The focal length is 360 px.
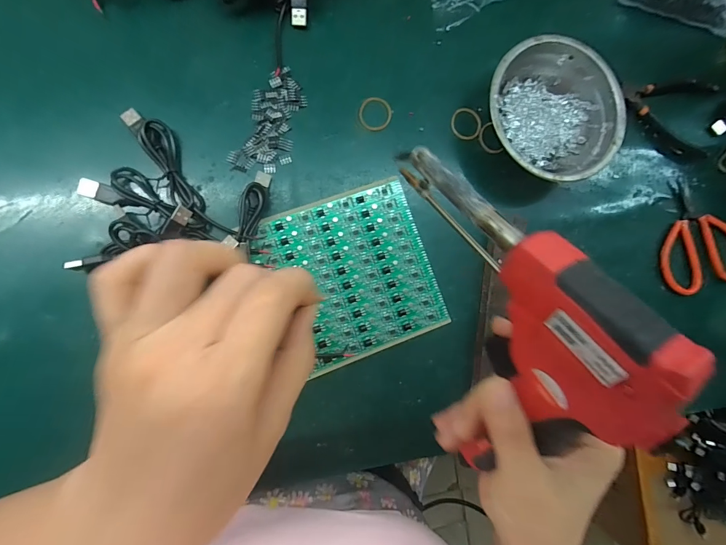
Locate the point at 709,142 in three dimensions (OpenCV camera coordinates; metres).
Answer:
(0.359, -0.135, 0.370)

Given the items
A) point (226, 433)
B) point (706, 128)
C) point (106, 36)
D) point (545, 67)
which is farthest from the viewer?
point (706, 128)

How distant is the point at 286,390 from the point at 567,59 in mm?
373

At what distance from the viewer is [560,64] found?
331 mm

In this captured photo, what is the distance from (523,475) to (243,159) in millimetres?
299

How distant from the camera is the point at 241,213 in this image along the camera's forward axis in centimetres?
28.8

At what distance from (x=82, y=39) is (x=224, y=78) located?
0.359 feet

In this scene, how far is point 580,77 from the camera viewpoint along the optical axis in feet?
1.092

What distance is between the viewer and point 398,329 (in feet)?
1.041

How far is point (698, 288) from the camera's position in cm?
35.1

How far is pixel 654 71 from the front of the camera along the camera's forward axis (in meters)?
0.364

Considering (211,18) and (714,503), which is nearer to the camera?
(211,18)

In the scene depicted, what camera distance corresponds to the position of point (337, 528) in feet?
0.720

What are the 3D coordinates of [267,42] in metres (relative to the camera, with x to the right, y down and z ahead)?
(-0.085, -0.203, 0.314)

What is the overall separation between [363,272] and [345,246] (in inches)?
1.07

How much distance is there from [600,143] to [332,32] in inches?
10.40

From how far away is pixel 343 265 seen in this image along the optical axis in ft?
1.032

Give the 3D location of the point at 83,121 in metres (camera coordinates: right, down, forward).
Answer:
(-0.222, -0.120, 0.282)

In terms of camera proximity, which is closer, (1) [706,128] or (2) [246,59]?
(2) [246,59]

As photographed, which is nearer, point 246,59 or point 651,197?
point 246,59

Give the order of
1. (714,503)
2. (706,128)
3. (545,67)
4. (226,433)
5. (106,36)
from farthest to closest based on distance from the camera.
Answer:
(714,503)
(706,128)
(545,67)
(106,36)
(226,433)

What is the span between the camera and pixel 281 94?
1.021 feet

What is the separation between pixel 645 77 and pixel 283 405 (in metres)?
0.457
